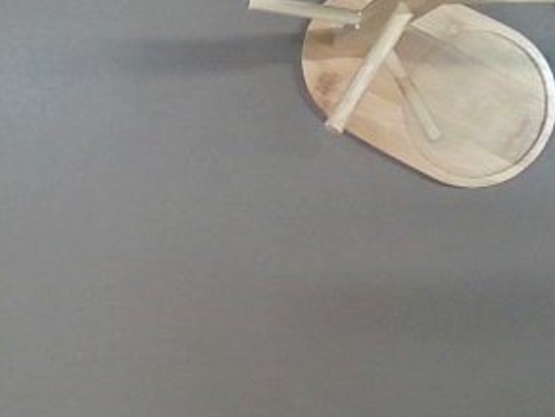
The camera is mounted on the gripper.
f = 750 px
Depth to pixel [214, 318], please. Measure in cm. Roughly 63.4 cm
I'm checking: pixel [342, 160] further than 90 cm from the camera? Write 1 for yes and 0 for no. 0
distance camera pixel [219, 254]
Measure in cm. Roughly 62.9 cm
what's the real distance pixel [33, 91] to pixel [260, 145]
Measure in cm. Roughly 19.4 cm
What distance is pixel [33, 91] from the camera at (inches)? Roughly 23.8 in
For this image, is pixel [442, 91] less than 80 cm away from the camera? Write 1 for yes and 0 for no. 1
